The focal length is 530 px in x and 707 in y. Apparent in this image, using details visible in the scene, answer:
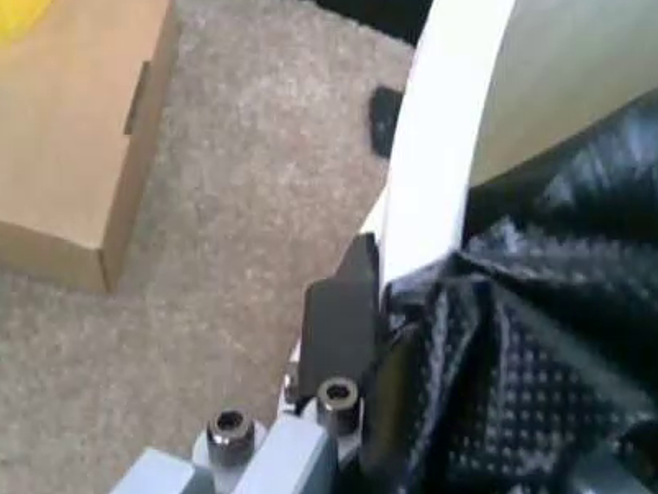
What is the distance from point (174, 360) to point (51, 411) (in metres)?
0.08

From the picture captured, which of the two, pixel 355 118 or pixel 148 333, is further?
pixel 355 118

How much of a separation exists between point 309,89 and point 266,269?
0.456 feet

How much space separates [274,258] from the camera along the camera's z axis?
41.3 cm

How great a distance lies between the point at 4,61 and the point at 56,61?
3.0cm

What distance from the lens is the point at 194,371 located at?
367 millimetres

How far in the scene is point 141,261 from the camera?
0.38m

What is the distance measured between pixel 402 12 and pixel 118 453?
1.223ft

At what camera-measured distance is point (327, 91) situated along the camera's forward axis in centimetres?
48.2

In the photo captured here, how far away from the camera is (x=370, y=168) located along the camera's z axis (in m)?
0.47

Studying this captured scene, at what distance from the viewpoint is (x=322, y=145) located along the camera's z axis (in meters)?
0.46

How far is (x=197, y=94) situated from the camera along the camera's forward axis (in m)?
0.44

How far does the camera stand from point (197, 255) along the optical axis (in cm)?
39.8

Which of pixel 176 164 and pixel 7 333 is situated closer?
pixel 7 333

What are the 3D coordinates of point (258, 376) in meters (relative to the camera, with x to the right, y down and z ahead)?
(-0.049, 0.069, 0.378)

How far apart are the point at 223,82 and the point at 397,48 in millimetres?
174

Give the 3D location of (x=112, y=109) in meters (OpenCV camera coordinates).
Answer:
(-0.143, -0.068, 0.357)

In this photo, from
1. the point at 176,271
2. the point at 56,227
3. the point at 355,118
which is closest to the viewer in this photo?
the point at 56,227

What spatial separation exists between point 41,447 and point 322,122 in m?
0.28

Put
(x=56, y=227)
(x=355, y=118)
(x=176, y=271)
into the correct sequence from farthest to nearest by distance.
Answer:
1. (x=355, y=118)
2. (x=176, y=271)
3. (x=56, y=227)

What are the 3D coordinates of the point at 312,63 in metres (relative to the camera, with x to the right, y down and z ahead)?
(-0.014, -0.124, 0.487)

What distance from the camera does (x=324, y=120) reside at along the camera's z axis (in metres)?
0.47
